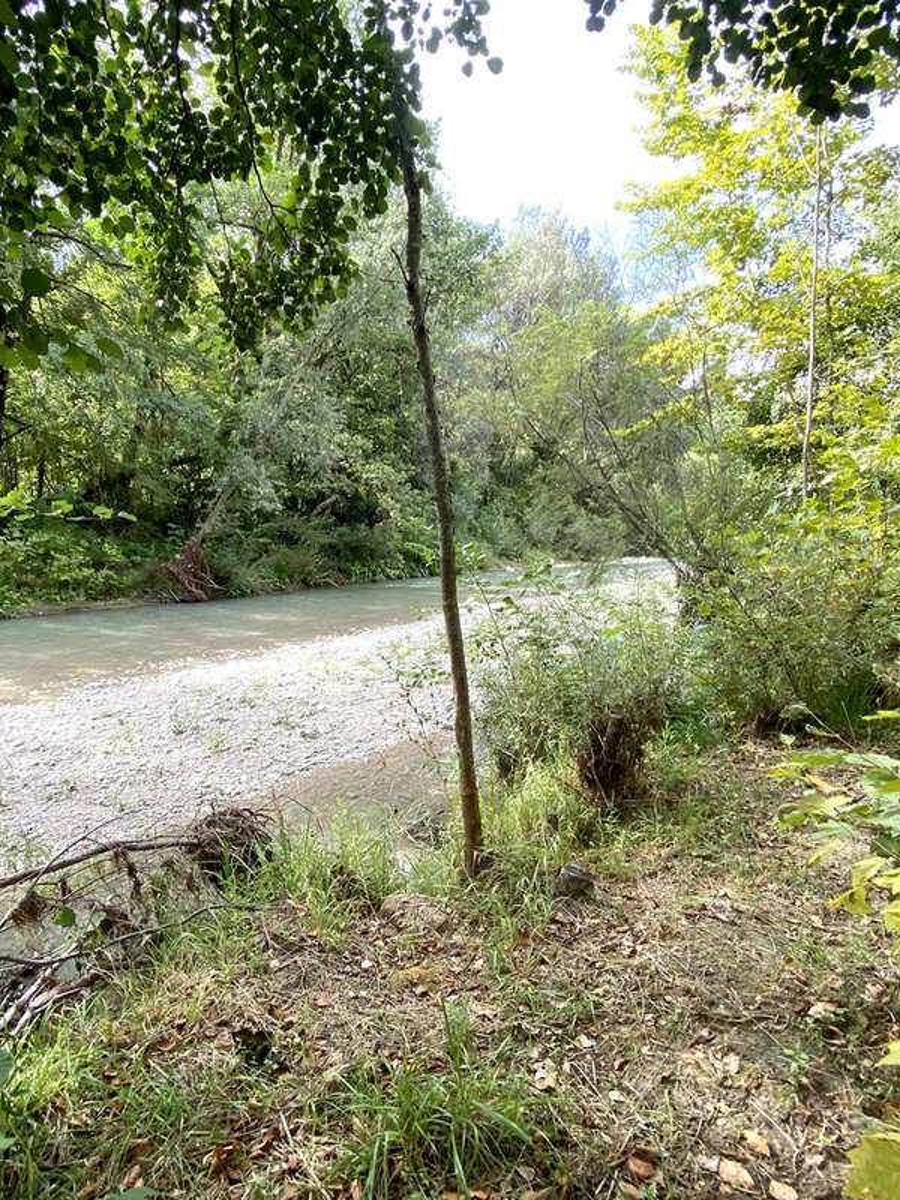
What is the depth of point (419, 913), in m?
2.35
